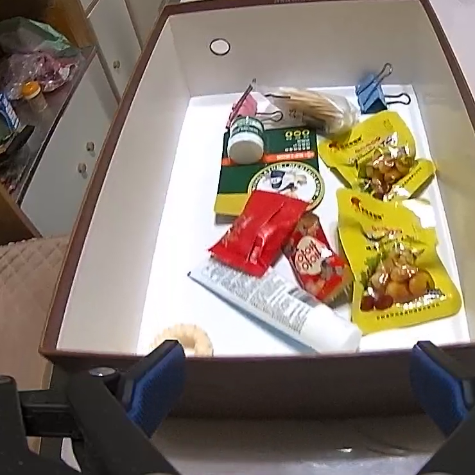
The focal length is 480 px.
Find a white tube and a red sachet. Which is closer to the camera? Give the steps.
White tube: at (282, 306), depth ≈ 31.6 cm
Red sachet: at (259, 229), depth ≈ 35.4 cm
Compare the depths: 31.6 < 35.4
Closer: white tube
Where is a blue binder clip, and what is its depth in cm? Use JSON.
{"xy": [375, 94], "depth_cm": 44.5}
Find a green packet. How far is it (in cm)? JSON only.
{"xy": [272, 178], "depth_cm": 41.2}
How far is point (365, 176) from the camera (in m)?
0.40
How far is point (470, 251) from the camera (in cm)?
30.9
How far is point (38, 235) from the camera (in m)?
0.92
